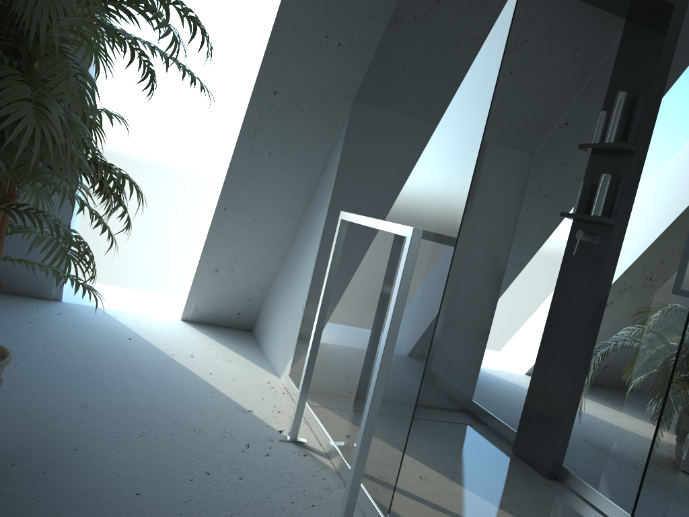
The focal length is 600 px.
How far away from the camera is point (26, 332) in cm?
270

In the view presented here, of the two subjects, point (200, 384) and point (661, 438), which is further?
point (200, 384)

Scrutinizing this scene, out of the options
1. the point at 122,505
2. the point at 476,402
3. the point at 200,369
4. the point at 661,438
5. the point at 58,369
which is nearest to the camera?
the point at 661,438

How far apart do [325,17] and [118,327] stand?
1883 millimetres

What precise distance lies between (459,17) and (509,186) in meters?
1.33

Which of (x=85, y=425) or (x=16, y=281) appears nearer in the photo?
(x=85, y=425)

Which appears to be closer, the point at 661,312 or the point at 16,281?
the point at 661,312

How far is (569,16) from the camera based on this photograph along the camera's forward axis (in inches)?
100.0

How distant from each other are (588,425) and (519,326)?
0.63m

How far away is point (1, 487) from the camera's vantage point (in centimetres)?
148

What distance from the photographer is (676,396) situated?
1.25 metres

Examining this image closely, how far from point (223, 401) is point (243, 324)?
1.29m

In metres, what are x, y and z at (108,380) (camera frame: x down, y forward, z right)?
(0.48, 2.36, -0.93)

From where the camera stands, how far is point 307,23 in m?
2.44

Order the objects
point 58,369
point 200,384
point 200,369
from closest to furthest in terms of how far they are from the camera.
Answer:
point 58,369 → point 200,384 → point 200,369

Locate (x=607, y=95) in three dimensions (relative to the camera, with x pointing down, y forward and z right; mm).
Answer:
(-693, 2534, 1116)

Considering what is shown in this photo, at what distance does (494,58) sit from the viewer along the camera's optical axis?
5.21 ft

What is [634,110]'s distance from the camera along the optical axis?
2.37 m

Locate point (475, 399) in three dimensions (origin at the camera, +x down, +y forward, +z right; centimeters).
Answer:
(73, 310, 68)

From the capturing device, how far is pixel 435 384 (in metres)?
3.05

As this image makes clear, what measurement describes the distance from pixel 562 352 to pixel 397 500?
39.4 inches

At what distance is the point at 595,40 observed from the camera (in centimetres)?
263

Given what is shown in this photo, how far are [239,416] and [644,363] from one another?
1517 millimetres
